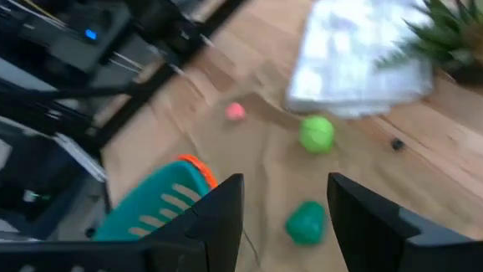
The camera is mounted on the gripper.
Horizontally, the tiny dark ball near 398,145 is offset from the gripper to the right.
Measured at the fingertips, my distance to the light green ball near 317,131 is 276 mm.
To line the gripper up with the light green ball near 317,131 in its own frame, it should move 65 mm to the right and 70 mm down.
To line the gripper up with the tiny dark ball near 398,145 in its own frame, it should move 161 mm to the right and 74 mm down.
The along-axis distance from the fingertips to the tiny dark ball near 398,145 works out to 222 mm.
